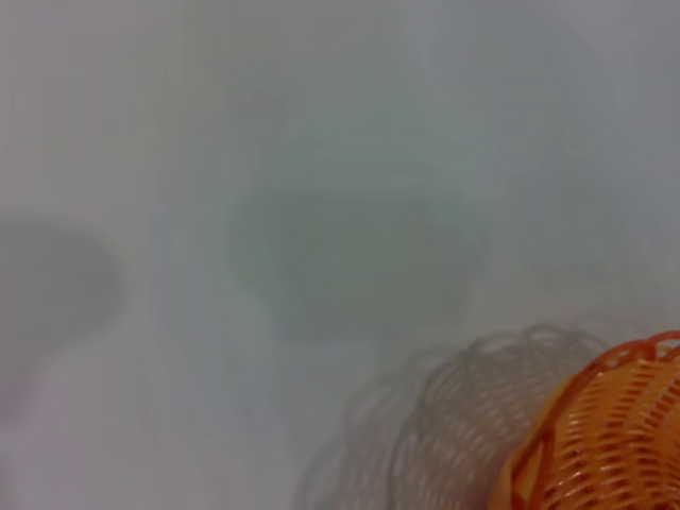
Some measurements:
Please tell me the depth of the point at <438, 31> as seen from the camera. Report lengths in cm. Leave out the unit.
28.9
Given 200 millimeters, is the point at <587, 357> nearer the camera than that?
No
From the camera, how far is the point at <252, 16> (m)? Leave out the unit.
0.230
